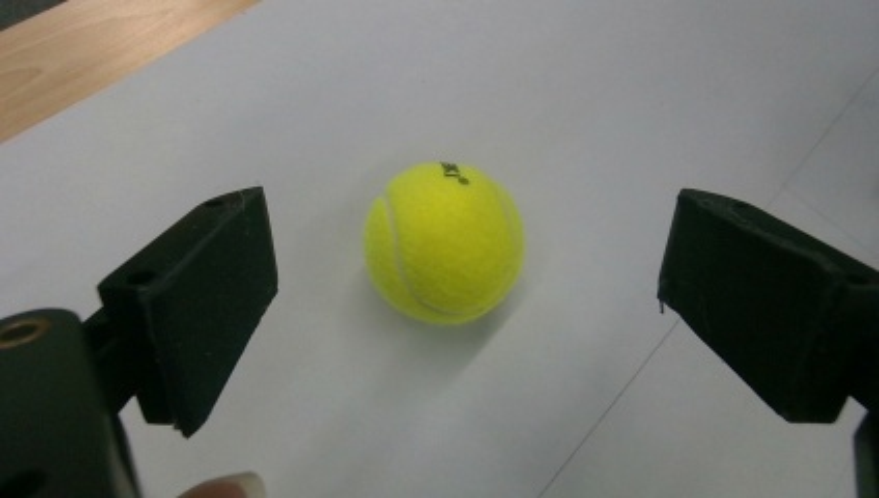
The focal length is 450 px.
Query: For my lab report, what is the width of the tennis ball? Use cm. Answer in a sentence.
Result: The true width of the tennis ball is 6.2 cm.
